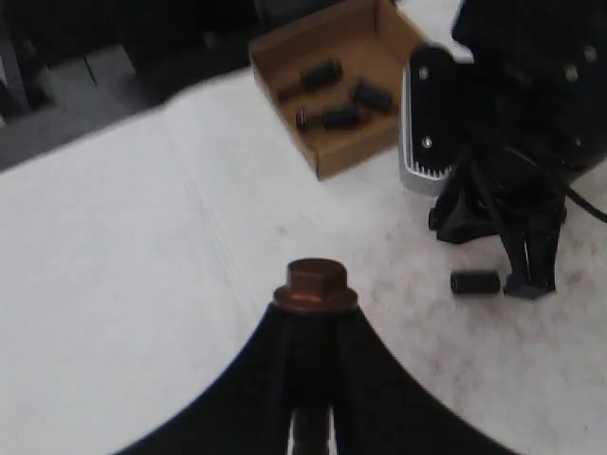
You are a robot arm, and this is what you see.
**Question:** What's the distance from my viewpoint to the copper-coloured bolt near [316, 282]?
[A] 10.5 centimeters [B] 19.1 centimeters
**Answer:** [A] 10.5 centimeters

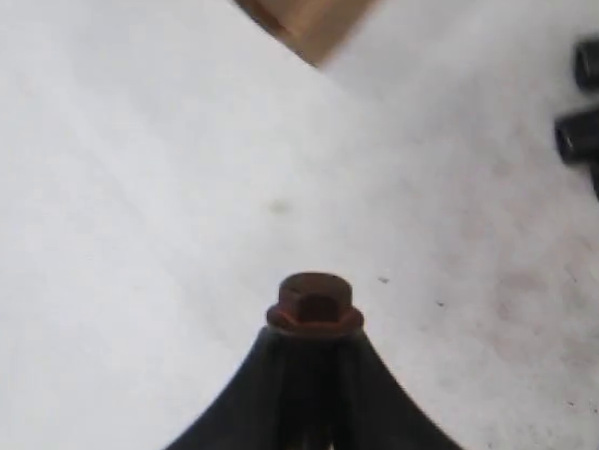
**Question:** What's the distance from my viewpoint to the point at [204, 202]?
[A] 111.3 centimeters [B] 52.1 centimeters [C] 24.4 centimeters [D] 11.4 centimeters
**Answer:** [C] 24.4 centimeters

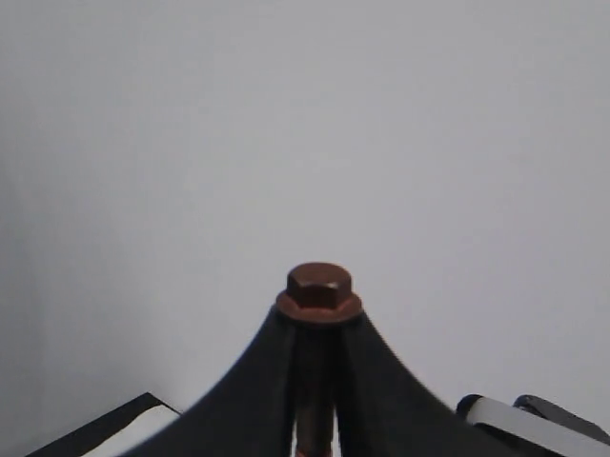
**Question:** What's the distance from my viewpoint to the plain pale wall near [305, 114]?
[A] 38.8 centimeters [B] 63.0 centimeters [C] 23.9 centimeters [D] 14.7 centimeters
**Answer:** [B] 63.0 centimeters

